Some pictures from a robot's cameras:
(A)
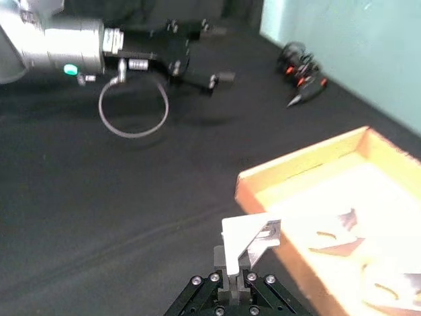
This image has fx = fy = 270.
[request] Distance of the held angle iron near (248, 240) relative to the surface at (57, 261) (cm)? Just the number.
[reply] 19.2
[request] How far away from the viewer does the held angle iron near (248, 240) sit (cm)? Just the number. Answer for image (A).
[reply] 14.8
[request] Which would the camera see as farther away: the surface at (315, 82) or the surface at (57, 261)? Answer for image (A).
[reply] surface at (315, 82)
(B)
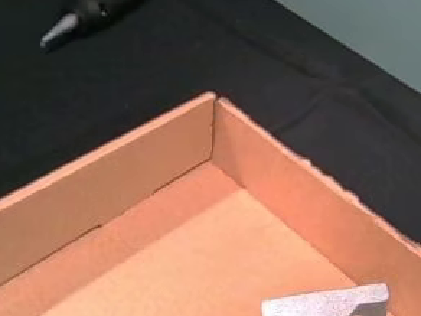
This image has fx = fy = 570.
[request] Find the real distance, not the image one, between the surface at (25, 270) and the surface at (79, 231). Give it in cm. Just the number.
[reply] 2.7
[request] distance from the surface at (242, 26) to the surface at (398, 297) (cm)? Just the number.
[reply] 21.0
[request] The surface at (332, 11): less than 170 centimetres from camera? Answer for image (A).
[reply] yes
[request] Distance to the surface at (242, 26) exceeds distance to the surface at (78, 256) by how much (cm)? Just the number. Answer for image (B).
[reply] 12.9
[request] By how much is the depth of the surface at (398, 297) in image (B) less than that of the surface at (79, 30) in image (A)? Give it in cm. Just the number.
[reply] 4.6
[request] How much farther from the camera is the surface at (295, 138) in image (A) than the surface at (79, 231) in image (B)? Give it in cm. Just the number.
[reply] 14.7
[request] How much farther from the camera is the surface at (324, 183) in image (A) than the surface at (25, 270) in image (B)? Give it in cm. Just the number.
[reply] 9.4
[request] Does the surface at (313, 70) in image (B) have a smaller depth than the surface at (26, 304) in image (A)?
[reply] no
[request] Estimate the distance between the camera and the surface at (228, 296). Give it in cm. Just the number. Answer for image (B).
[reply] 23.2
